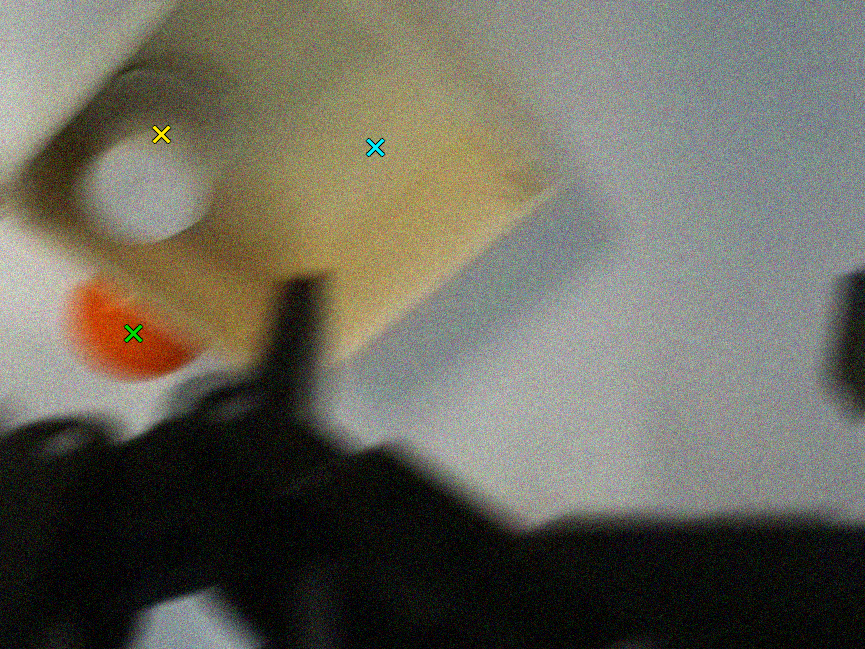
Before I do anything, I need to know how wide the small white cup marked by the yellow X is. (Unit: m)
~0.044 metres.
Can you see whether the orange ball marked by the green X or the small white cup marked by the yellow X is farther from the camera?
The orange ball.
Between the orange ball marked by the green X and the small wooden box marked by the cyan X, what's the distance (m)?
~0.112 metres.
